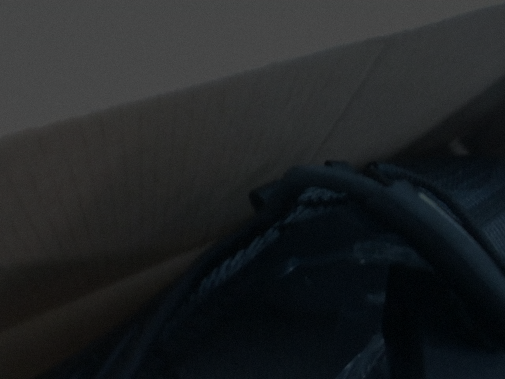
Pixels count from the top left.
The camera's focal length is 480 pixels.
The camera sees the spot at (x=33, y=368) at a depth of 19.3 cm.
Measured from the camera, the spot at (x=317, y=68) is 12.3 cm away.
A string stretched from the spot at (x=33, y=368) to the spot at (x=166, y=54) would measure 14.5 cm.
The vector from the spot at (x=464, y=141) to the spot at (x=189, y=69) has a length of 19.2 cm.
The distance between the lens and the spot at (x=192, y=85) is 10.7 cm.
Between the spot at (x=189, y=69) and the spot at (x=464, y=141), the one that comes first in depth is the spot at (x=189, y=69).
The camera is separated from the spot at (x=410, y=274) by 10.3 cm.
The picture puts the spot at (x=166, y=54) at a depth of 11.3 cm.
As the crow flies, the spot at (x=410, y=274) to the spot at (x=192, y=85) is 6.3 cm.
